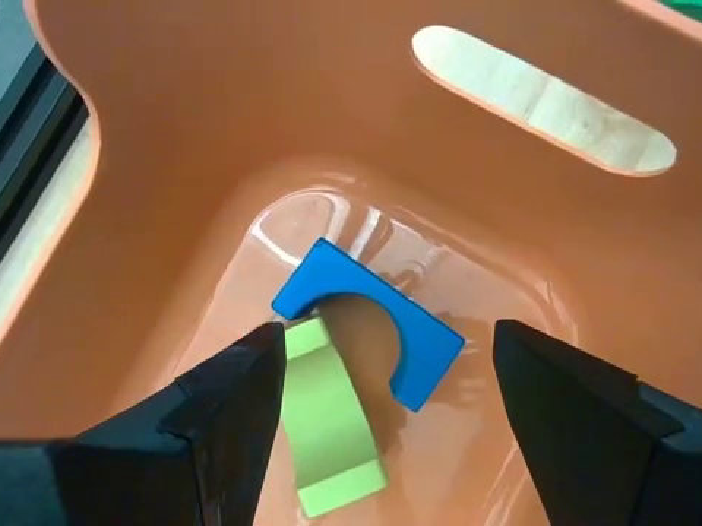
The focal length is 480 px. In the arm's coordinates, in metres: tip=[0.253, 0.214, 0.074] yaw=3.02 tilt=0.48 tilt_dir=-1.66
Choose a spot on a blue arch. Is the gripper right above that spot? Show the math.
Blue arch: pixel (329, 275)
Where the gripper would land: (378, 341)
Offset right in the picture ~ -0.017 m
Offset up in the picture ~ 0.023 m
Picture right, in the arm's axes = (cos(yaw), sin(yaw)) = (cos(3.02), sin(3.02)) = (-0.993, 0.121)
Picture up, in the arm's axes = (-sin(yaw), cos(yaw)) = (-0.121, -0.993)
Move = offset right * picture right + offset up * picture up = -0.017 * (-0.993, 0.121) + 0.023 * (-0.121, -0.993) = (0.014, -0.025) m
Target = tip + move = (0.253, 0.214) + (0.014, -0.025) = (0.267, 0.189) m
Distance to move = sqrt(0.014**2 + (-0.025)**2) = 0.029 m
Lined up (within 0.02 m)? 0.029 >= 0.02, so no
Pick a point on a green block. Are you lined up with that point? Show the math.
Green block: pixel (335, 458)
Where the gripper would land: (378, 341)
Offset right in the picture ~ -0.016 m
Offset up in the picture ~ -0.037 m
Picture right, in the arm's axes = (cos(yaw), sin(yaw)) = (cos(3.02), sin(3.02)) = (-0.993, 0.121)
Picture up, in the arm's axes = (-sin(yaw), cos(yaw)) = (-0.121, -0.993)
Move = offset right * picture right + offset up * picture up = -0.016 * (-0.993, 0.121) + (-0.037) * (-0.121, -0.993) = (0.020, 0.035) m
Target = tip + move = (0.253, 0.214) + (0.020, 0.035) = (0.273, 0.249) m
Distance to move = sqrt(0.020**2 + 0.035**2) = 0.040 m
Lined up (within 0.02 m)? 0.040 >= 0.02, so no
